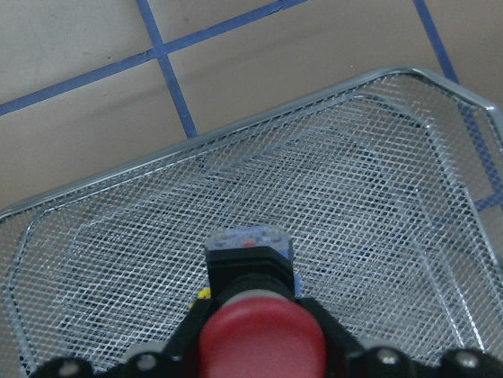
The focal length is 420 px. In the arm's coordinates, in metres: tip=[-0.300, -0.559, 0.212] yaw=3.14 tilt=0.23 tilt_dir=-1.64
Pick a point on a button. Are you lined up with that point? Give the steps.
Button: at (261, 337)
Where the gripper would land: (254, 319)
Offset right in the picture ~ -0.001 m
Offset up in the picture ~ 0.005 m (measured parallel to the ground, though from here the point appears below the landing spot)
Picture right, in the arm's axes = (cos(yaw), sin(yaw)) = (cos(3.14), sin(3.14)) = (-1.000, 0.002)
Picture up, in the arm's axes = (-sin(yaw), cos(yaw)) = (-0.002, -1.000)
Move = offset right * picture right + offset up * picture up = -0.001 * (-1.000, 0.002) + 0.005 * (-0.002, -1.000) = (0.001, -0.005) m
New position = tip + move = (-0.300, -0.559) + (0.001, -0.005) = (-0.299, -0.564) m
Distance to move = sqrt(0.001**2 + (-0.005)**2) = 0.005 m
Lined up (within 0.02 m)? 0.005 < 0.02, so yes
